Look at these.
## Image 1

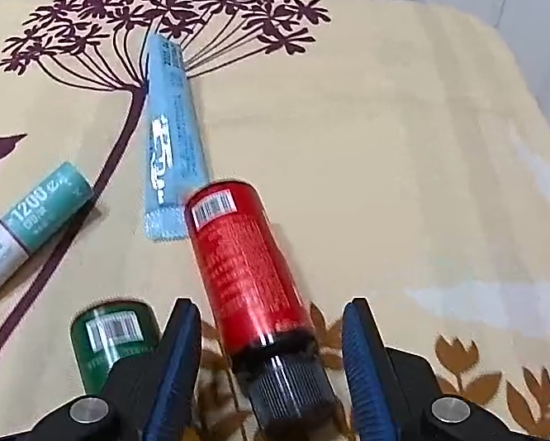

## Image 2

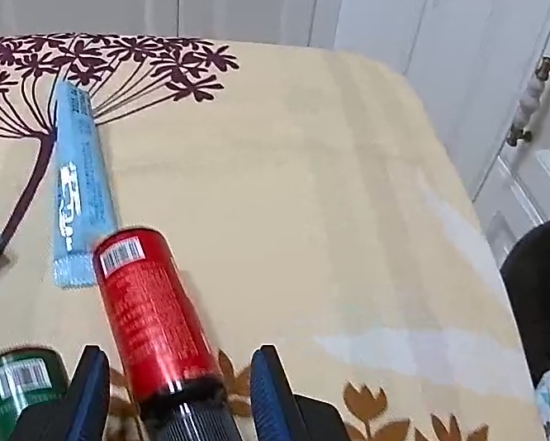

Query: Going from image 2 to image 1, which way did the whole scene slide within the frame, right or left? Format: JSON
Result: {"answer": "right"}
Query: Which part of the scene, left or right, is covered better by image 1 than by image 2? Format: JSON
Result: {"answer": "left"}
